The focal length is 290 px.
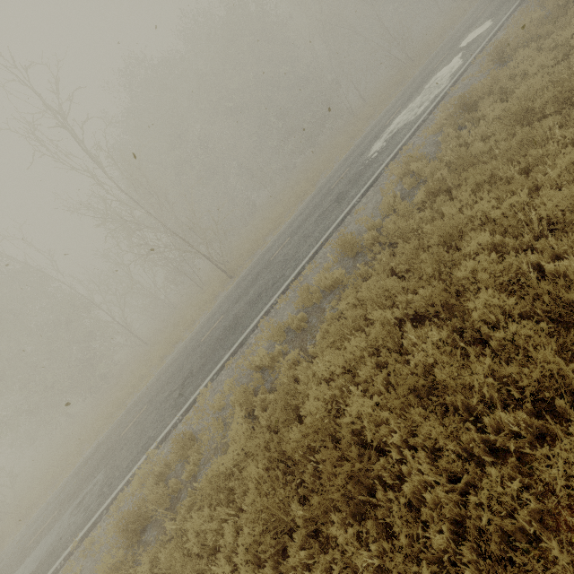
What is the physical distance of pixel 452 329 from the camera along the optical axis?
432 cm

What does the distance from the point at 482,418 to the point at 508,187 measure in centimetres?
391

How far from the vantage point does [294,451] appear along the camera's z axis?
4.46 metres

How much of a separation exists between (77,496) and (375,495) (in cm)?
1271

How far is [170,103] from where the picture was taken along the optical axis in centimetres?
2836

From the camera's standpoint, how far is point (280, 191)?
30.8 m

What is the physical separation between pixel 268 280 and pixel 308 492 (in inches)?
338

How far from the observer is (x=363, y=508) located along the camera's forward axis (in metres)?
3.66

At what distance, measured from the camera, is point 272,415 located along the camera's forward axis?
6016 mm

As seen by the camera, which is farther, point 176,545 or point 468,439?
point 176,545

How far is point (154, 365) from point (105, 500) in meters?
8.71

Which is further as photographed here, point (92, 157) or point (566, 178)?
point (92, 157)

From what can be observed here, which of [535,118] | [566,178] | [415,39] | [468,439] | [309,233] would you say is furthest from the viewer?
[415,39]

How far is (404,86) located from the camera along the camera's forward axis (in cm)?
2023

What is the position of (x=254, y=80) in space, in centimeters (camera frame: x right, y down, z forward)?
(-309, -1949, 2706)

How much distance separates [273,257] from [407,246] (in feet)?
28.2

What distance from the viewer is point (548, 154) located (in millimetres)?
5312

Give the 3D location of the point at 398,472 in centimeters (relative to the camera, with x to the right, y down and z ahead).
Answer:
(141, 233, 362)

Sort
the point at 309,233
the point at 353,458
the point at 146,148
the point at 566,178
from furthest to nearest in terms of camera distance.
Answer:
the point at 146,148, the point at 309,233, the point at 566,178, the point at 353,458

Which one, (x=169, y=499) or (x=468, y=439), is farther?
(x=169, y=499)

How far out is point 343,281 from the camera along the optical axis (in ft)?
25.6

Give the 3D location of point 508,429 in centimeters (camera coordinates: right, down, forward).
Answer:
(232, 149, 302)
